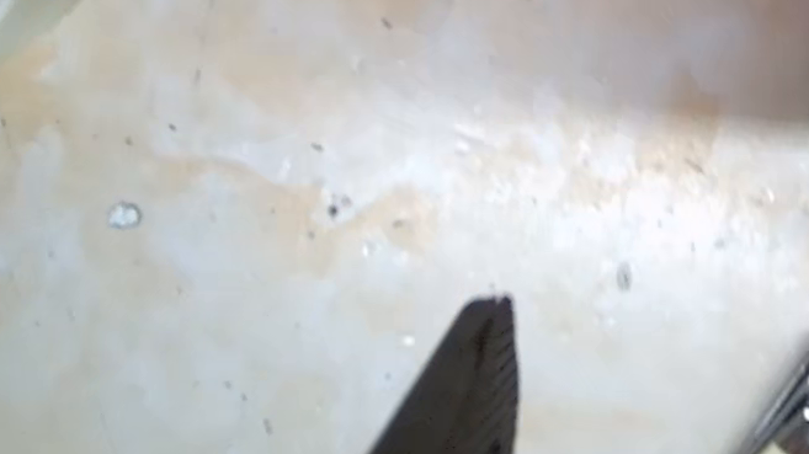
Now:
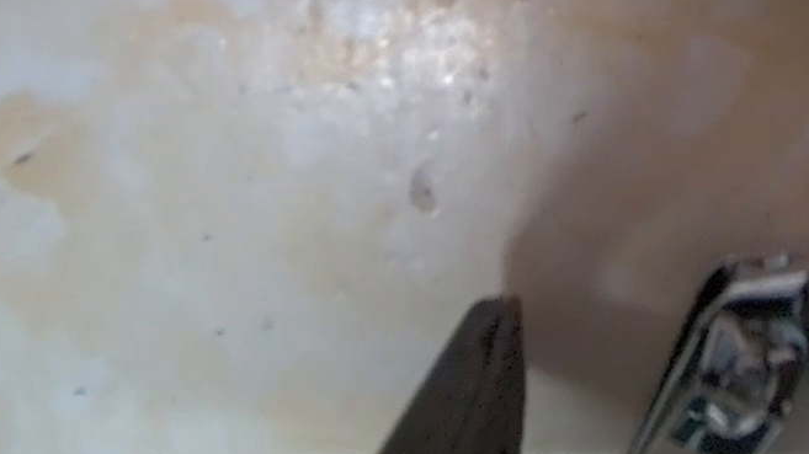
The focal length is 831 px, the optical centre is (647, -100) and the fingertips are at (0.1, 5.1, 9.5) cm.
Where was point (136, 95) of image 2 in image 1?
[474, 195]
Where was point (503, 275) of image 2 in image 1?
[661, 334]
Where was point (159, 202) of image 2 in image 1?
[469, 259]
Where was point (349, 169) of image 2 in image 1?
[584, 256]
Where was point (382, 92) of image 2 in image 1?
[613, 213]
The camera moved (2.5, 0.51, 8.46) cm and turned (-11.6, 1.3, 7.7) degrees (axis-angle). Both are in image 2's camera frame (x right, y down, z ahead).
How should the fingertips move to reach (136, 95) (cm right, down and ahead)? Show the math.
In image 1: (474, 195)
Lens distortion: small
Without the rotation = (474, 195) rotated by (11.6, -1.3, -7.7) degrees = (492, 38)
Shift in x = 492 - 136 = 356 px
Pixels from centre = 492 - 647 = -155 px
Depth = (focal length * move right - pixels from centre * move ahead) / shift = (831 * 2.5 - (-155) * 8.46) / 356 = (2077.5 - (-1311.3)) / 356 = 3388.8 / 356 = 9.5 cm
Right of the camera = (x - centre x) * depth / focal length = (136 - 647) * 9.5 / 831 = -5.8 cm
Down from the camera = (y - centre y) * depth / focal length = (95 - (-100)) * 9.5 / 831 = 2.2 cm
From the fingertips = (right, down, depth) - fingertips = (-5.8, 2.2, 9.5) - (0.1, 5.1, 9.5) = (-5.9, -2.9, 0.0) cm
Would the fingertips close on that exact spot? no
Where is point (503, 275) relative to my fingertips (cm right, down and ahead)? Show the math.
In image 1: (661, 334)
Lens distortion: small
Without the rotation = (661, 334) rotated by (11.6, -1.3, -7.7) degrees = (685, 134)
Shift in x = 685 - 503 = 182 px
Pixels from centre = 685 - 647 = 38 px
Depth = (focal length * move right - pixels from centre * move ahead) / shift = (831 * 2.5 - 38 * 8.46) / 182 = (2077.5 - 321.48) / 182 = 1756.02 / 182 = 9.6 cm
Right of the camera: about -1.7 cm
Down from the camera: about 4.1 cm
From the fingertips = (right, down, depth) - fingertips = (-1.7, 4.1, 9.6) - (0.1, 5.1, 9.5) = (-1.8, -1.0, 0.1) cm
Would the fingertips close on that exact spot? maybe
